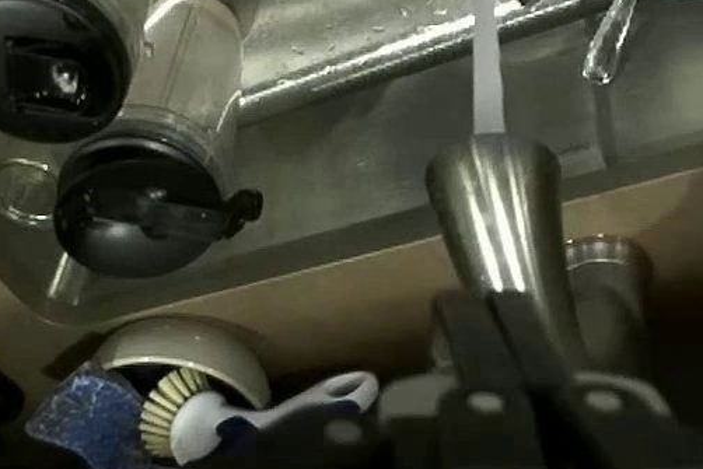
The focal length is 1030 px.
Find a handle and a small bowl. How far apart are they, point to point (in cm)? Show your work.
Handle: at (615, 25), depth ≈ 62.1 cm
Small bowl: at (167, 340), depth ≈ 66.7 cm
Gap across the image ≈ 33.8 cm
Depth gap = 66.7 - 62.1 = 4.6 cm
Distance = √(gap across the image² + depth gap²) = √(33.8² + 4.6²) = 34.1 cm
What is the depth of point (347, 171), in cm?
69.4
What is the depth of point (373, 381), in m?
0.67
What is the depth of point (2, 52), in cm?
51.4
